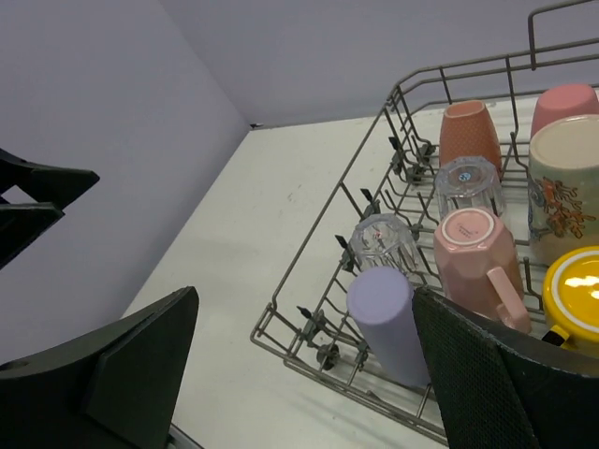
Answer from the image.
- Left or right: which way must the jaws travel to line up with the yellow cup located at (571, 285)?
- Right
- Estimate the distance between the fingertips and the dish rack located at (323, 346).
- 36.7 cm
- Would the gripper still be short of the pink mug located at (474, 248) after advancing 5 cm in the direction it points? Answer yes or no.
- Yes
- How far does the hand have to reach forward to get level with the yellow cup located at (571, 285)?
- 7.6 cm
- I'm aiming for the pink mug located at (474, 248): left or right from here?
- Right
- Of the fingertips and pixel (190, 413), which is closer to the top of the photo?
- The fingertips
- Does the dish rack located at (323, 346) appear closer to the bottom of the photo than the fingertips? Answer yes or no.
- Yes
